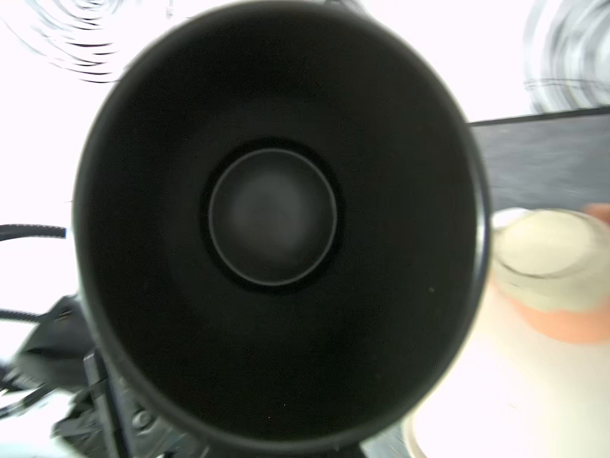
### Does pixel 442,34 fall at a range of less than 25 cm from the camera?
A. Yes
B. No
B

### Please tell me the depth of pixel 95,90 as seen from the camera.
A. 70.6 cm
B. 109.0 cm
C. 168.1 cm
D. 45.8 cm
D

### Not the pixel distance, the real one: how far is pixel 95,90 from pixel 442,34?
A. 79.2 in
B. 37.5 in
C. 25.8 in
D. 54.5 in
C

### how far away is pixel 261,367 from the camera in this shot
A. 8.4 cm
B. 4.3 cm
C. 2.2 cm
A

